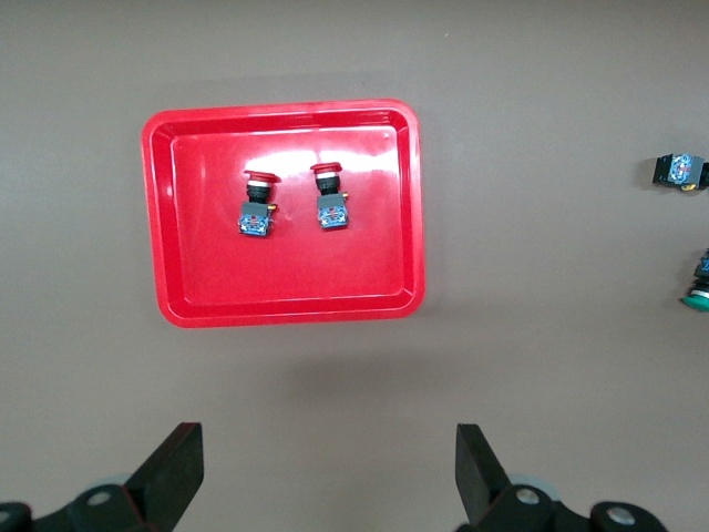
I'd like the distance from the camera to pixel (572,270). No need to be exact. Its depth is about 56 cm.
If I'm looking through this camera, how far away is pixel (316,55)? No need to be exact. Roughly 52 cm from the viewpoint.
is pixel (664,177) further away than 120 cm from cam no
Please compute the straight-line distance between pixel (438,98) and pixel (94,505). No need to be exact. The distance is about 53 cm.
